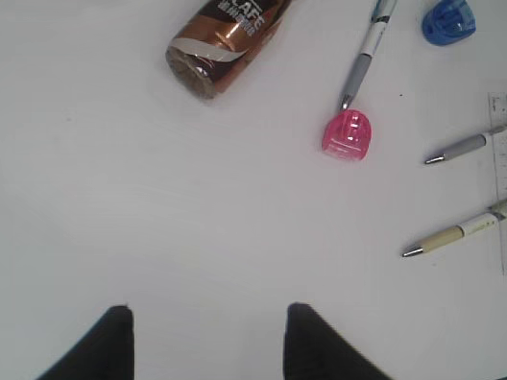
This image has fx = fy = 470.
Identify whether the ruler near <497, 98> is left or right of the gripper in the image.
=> The answer is right.
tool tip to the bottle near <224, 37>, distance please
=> About 28.9 cm from the bottle near <224, 37>.
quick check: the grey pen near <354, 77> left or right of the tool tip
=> Pretty sure it's right.
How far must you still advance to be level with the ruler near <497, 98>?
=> Approximately 33.6 cm.
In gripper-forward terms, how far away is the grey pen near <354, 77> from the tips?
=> Roughly 32.7 cm ahead of the tips.
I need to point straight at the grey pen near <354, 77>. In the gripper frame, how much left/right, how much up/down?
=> Move the gripper 13.0 cm right and 3.6 cm up.
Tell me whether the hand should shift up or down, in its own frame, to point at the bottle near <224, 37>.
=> To aim directly at the bottle near <224, 37>, the end effector must shift, in its own frame, up.
